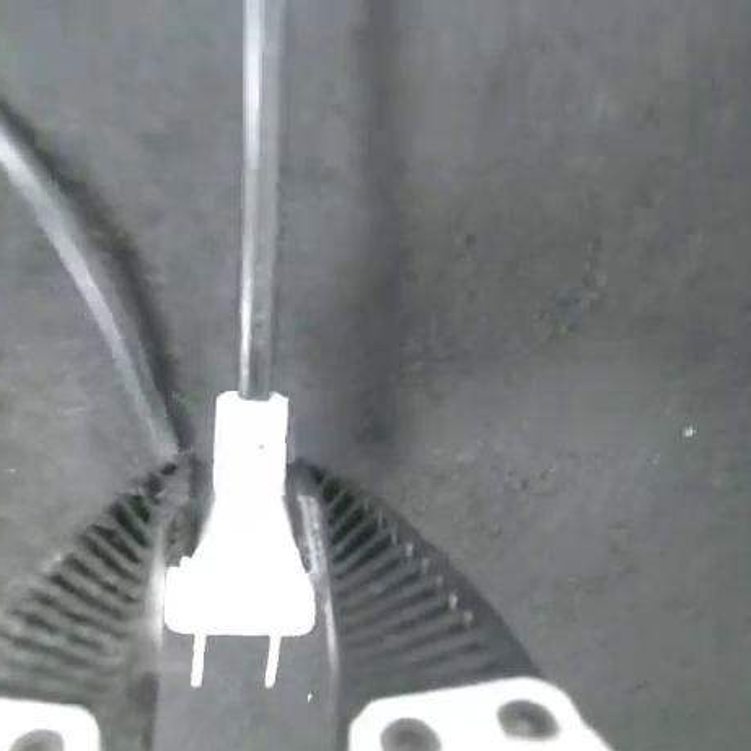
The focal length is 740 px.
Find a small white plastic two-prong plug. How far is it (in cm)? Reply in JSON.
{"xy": [241, 585], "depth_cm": 11.3}
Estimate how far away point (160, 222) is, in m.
0.134
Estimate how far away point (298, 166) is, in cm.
12.8
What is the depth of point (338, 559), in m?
0.103
